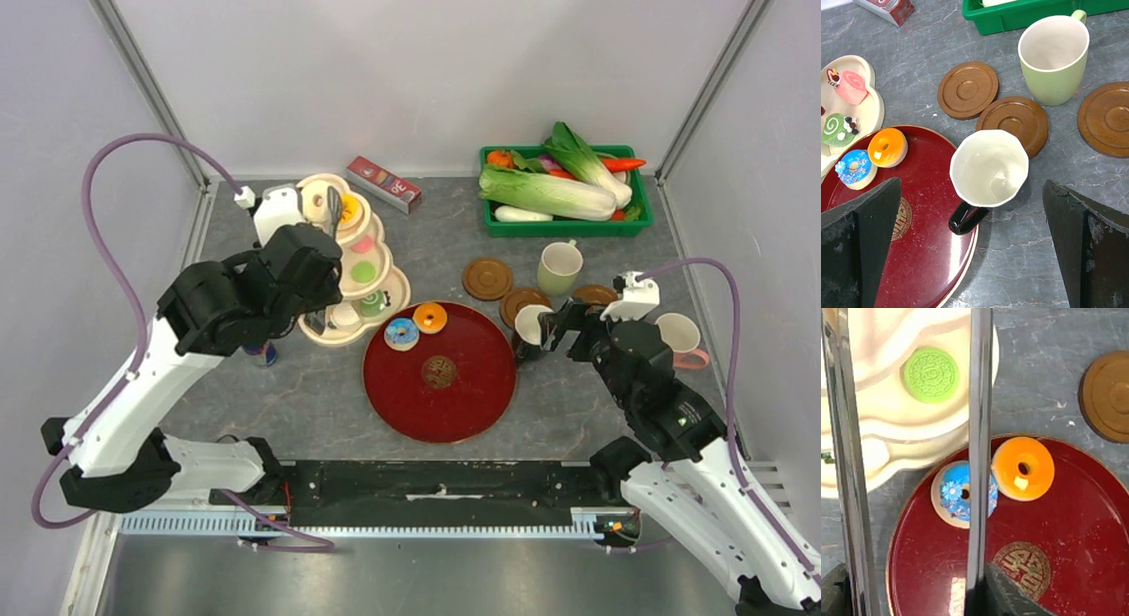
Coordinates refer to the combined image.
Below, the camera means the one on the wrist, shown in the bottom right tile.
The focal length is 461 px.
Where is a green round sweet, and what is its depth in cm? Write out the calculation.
Pixel: (930, 374)
Endpoints: (902, 375), (959, 375)
Size in the image = 959 − 902 = 57 px
True size ≈ 4.5 cm
Depth = focal length × true size ÷ size in the image = 461 × 4.5 ÷ 57 = 36.4 cm
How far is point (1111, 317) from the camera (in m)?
0.552
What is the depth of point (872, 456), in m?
0.455
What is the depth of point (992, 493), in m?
0.475
